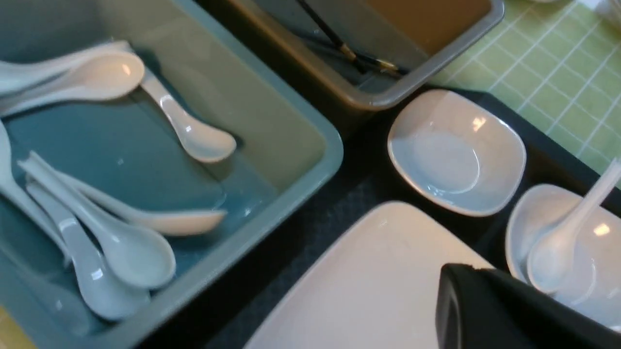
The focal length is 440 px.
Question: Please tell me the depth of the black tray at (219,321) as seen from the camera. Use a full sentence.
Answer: The estimated depth of the black tray at (219,321) from the camera is 31.8 centimeters.

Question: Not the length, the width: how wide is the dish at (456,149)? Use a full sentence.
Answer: The dish at (456,149) measures 12.4 centimeters across.

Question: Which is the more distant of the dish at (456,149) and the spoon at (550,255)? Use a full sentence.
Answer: Ranking the dish at (456,149) and the spoon at (550,255) by depth, the farther comes out as the dish.

